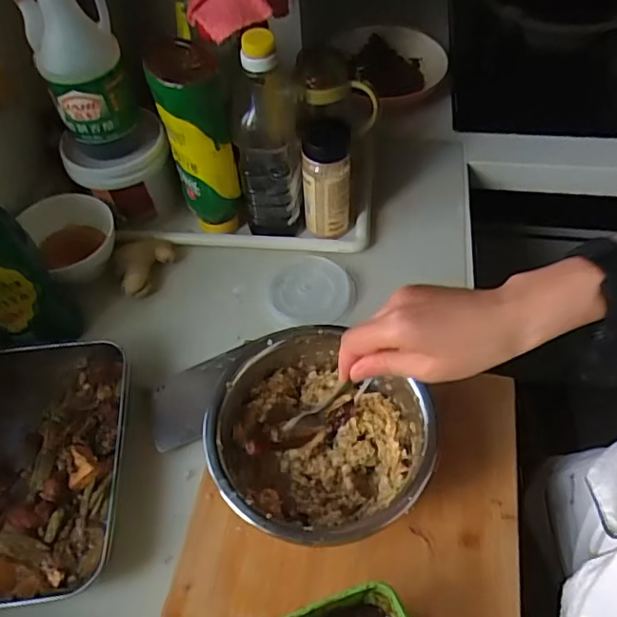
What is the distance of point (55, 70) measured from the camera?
59.7cm

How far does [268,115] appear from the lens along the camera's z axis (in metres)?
0.670

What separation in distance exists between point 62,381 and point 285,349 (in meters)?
0.259

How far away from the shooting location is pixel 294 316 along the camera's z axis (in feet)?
2.200

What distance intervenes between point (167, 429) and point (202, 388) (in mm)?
56

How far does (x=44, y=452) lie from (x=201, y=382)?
6.54 inches

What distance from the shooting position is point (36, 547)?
1.681 feet

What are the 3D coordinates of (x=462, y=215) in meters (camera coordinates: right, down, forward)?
(0.225, -0.136, 0.828)

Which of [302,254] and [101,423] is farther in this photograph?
[302,254]

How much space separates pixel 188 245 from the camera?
2.457 feet

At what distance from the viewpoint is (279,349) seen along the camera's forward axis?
0.546m

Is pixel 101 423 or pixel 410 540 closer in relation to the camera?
pixel 410 540

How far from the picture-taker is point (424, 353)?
0.374m

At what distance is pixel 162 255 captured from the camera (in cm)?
72.4

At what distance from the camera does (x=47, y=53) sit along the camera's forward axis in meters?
0.589

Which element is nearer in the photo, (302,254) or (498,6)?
(302,254)

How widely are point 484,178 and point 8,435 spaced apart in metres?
0.729

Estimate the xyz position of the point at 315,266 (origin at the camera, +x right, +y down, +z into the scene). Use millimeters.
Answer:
(9, -54, 723)

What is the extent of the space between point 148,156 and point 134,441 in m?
0.332

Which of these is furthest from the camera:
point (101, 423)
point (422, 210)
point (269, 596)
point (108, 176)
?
point (422, 210)

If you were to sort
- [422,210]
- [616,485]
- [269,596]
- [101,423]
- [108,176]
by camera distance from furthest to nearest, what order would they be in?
[422,210] > [108,176] > [101,423] > [269,596] > [616,485]

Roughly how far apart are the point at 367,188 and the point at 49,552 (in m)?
0.602

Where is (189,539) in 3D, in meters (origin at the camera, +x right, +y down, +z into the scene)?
(-0.109, 0.213, 0.522)
